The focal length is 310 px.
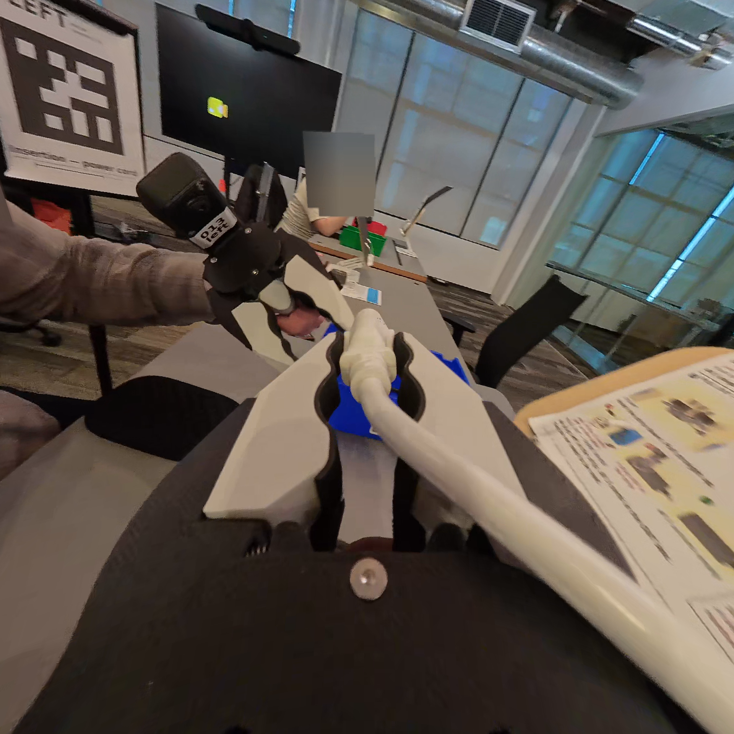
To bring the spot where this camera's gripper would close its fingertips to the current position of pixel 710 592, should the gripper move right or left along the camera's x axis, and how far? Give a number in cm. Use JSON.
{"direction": "right", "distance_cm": 22.2}

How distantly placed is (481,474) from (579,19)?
550.0 centimetres

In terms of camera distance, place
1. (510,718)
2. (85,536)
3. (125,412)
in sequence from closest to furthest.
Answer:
(510,718), (85,536), (125,412)

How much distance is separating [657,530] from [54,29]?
1.067 meters

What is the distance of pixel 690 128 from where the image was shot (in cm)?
359.7

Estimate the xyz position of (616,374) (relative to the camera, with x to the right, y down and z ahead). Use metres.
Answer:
(0.295, 0.009, 0.364)

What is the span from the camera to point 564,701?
0.126ft

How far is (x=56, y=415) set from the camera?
1.522ft

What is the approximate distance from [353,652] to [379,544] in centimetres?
35.0

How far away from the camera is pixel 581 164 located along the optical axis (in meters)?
4.235

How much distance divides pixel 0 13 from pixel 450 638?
3.056ft

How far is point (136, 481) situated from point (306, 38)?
5.200 metres

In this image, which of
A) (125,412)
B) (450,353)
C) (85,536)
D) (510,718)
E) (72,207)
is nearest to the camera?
(510,718)

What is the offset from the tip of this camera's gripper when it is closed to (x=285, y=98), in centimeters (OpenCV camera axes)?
(-78.3, -257.2, 281.4)

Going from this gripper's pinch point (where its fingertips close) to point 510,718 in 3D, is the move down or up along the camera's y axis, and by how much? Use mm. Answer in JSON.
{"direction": "down", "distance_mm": 57}

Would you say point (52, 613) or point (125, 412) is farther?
point (125, 412)

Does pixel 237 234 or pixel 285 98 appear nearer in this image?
pixel 237 234

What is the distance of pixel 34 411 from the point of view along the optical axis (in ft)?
1.392

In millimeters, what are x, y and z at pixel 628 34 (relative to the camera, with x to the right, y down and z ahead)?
(2887, -3677, 3403)

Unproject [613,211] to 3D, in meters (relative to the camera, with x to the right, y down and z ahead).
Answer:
(3.804, -2.389, 4.747)

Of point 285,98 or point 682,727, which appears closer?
point 682,727

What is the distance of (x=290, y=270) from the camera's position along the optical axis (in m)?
0.266

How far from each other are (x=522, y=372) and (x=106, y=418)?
3122mm

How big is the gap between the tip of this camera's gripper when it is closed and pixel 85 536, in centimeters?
35.6

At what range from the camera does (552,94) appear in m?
4.099

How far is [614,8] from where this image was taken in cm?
272.7

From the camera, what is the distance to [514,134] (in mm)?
4326
